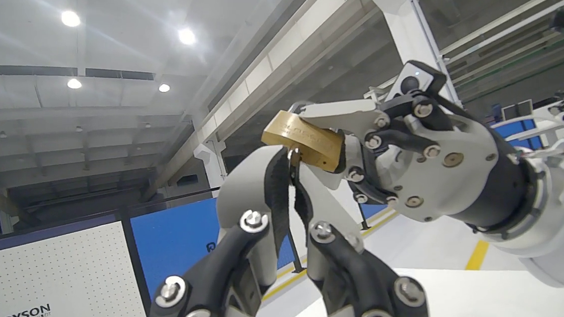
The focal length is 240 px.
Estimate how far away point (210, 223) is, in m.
2.183
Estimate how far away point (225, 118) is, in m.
11.064
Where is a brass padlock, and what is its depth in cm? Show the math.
Pixel: (320, 145)
Edges: (269, 123), (339, 156)
Span in pixels = √((339 - 269)² + (156 - 123)²) = 77 px
Actual span ≈ 5.1 cm
Depth = focal length · actual span / span in pixels = 240 · 5.1 / 77 = 15.9 cm
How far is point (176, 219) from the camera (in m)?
2.006
